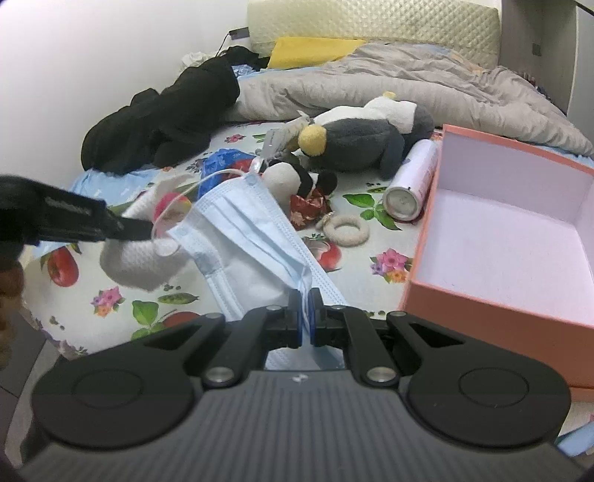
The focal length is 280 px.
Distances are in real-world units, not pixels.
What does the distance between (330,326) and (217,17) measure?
241.6 centimetres

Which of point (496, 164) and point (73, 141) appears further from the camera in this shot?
point (73, 141)

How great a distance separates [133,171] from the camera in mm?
634

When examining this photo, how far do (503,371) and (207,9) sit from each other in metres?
2.480

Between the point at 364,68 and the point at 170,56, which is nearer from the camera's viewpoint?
the point at 364,68

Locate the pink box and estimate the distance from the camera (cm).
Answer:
(512,230), 34.2 cm

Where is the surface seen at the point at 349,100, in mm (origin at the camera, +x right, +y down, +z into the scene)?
(126, -343, 667)

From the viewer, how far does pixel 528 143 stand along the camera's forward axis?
1.833 feet

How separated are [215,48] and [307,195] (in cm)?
209.3

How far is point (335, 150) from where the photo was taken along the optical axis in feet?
1.378

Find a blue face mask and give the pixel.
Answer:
[244,237]

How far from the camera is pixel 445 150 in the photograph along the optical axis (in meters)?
0.399

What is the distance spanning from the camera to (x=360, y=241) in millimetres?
367

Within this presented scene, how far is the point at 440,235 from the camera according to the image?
357 millimetres

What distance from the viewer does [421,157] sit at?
0.431 meters

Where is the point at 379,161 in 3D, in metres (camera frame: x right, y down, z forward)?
(0.142, -0.125, 0.483)

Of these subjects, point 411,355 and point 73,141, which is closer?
point 411,355

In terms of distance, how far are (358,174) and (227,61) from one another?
53.4cm

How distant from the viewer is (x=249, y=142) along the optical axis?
2.186 ft
